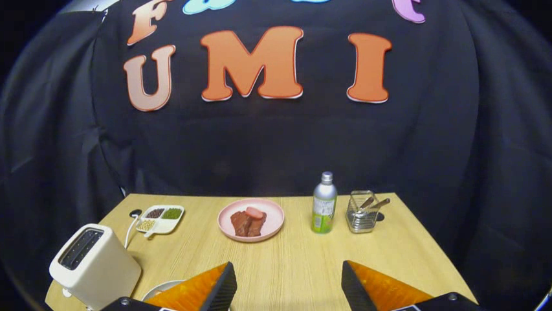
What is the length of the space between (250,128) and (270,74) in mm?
243

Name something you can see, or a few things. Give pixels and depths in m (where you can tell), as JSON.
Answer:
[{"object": "metal utensil holder", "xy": [362, 214], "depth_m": 0.526}, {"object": "white toaster", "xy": [92, 265]}, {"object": "green-labelled bottle", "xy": [324, 203], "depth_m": 0.514}, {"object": "white round plate", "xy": [160, 287]}, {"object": "wooden table", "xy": [290, 262], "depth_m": 0.454}, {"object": "white cord", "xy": [129, 229]}]

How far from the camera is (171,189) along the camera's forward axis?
98.1cm

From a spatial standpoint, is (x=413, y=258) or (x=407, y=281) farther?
(x=413, y=258)

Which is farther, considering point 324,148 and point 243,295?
point 324,148

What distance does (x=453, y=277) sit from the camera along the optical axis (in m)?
0.29

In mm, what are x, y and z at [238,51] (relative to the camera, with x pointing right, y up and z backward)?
(-140, 437, -680)

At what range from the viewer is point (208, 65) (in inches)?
28.14

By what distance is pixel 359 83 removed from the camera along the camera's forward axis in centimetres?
66.9

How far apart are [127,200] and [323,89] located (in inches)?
37.62

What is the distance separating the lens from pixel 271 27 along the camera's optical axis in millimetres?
627

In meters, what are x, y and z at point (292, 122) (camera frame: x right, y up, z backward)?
(0.060, 0.141, -0.767)

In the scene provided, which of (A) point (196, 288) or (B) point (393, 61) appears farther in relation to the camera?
(B) point (393, 61)

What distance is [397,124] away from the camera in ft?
2.29

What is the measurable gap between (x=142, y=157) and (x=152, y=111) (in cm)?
28.8

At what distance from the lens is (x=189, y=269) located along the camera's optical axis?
16.59 inches

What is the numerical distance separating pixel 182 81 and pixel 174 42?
21.6 centimetres

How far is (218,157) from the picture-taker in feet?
2.85
